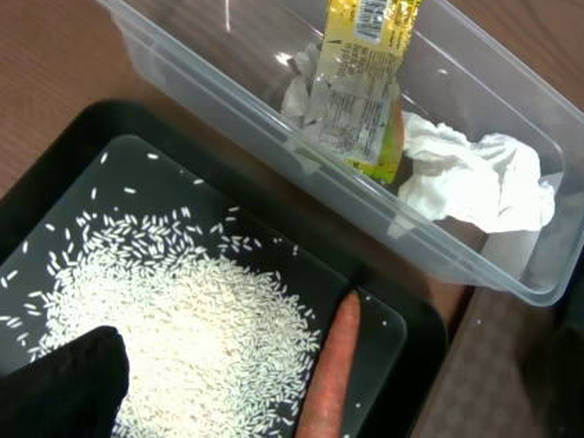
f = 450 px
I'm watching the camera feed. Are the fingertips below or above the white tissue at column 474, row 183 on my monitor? below
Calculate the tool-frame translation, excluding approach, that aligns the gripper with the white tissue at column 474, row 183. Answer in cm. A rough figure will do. right by 10 cm, down by 6 cm
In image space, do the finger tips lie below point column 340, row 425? no
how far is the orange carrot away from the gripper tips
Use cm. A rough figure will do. 21 cm
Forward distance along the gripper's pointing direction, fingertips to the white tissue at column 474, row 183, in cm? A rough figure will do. 21 cm
